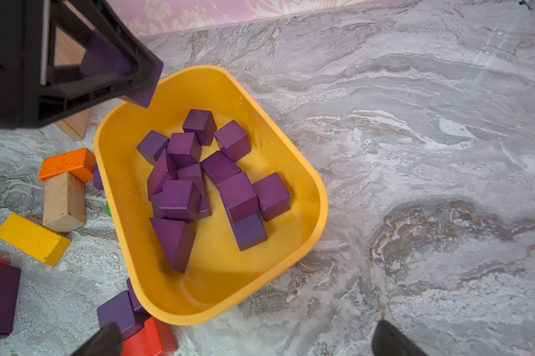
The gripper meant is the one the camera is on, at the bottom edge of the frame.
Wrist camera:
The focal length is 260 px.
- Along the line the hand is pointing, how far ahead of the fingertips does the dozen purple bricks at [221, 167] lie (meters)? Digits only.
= 0.201
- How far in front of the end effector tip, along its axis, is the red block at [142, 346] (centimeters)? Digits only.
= 7.6
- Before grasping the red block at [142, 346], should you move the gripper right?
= no
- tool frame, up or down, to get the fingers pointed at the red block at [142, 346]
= down
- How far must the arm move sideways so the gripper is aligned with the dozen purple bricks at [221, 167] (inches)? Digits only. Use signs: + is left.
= +1.0
